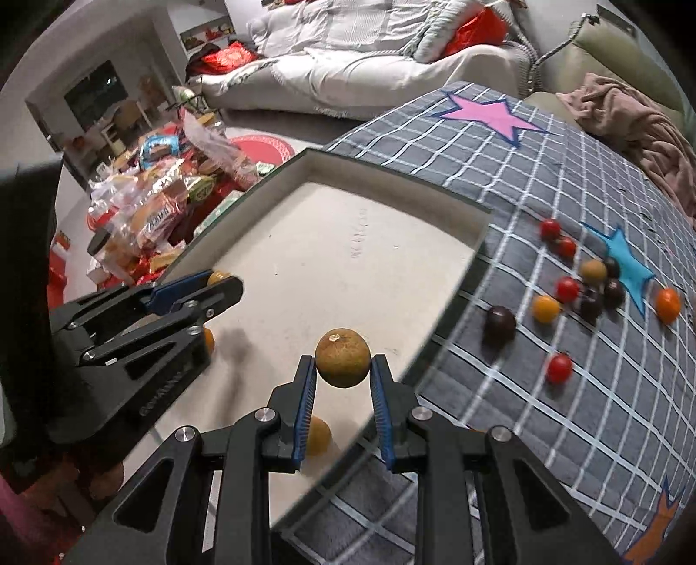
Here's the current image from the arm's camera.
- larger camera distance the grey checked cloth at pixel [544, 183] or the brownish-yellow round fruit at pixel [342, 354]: The grey checked cloth.
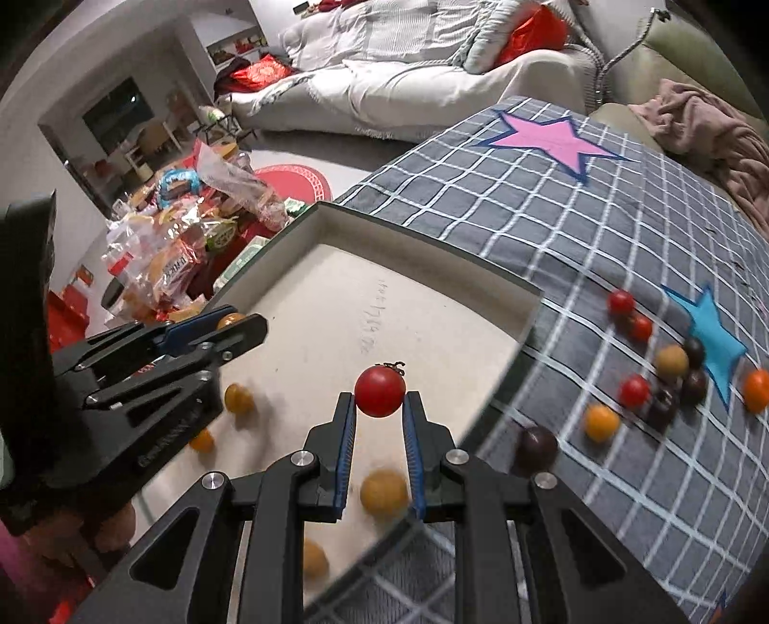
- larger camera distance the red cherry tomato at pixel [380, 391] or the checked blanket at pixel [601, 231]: The checked blanket.
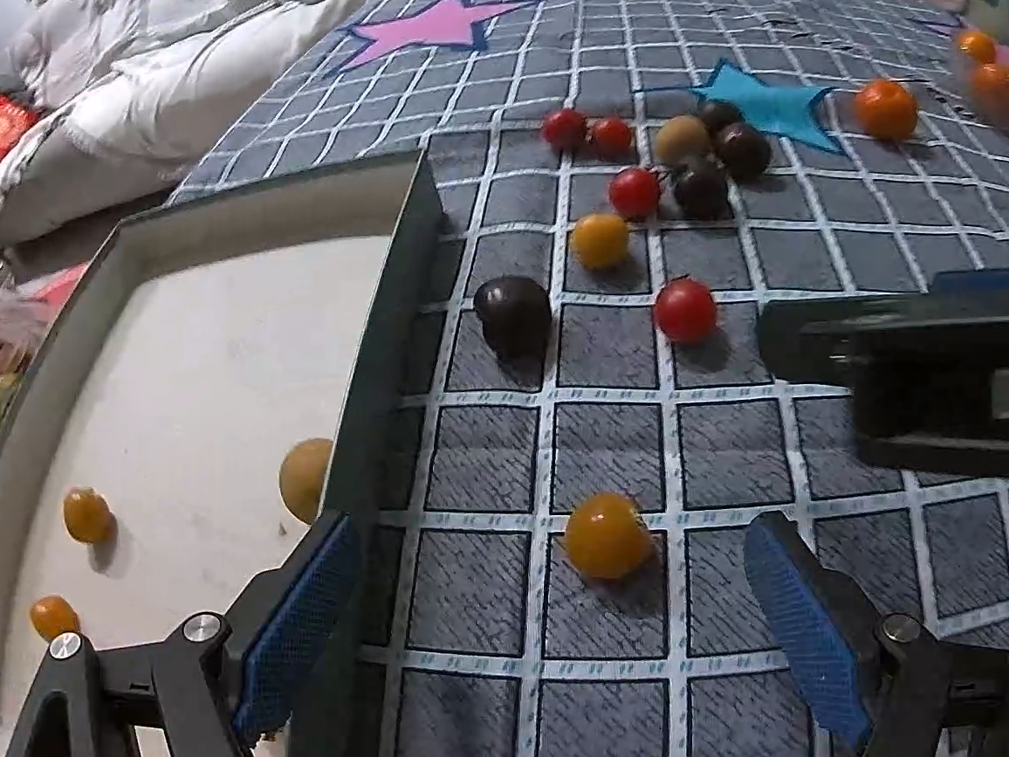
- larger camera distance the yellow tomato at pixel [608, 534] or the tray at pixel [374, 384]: The tray.
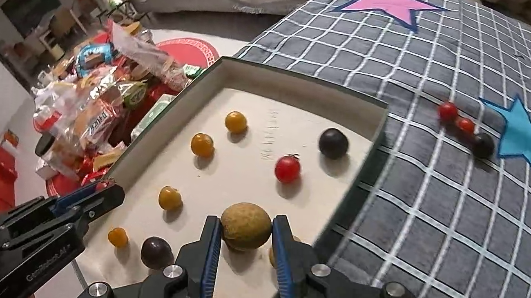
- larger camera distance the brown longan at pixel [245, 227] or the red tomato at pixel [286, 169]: The red tomato.
